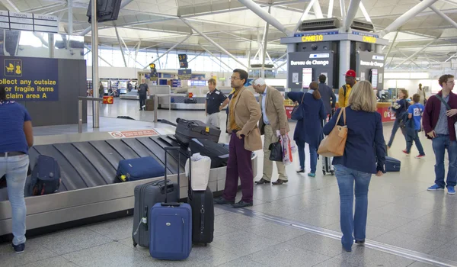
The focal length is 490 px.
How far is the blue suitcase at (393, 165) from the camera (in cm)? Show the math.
Edge pixels: (385, 164), (400, 164)
Real size ≈ 30.9 cm
Size in pixels = 400 − 385 = 15 px
Distance from the camera = focal length × real size / size in pixels = 490 × 30.9 / 15 = 1009.4 cm
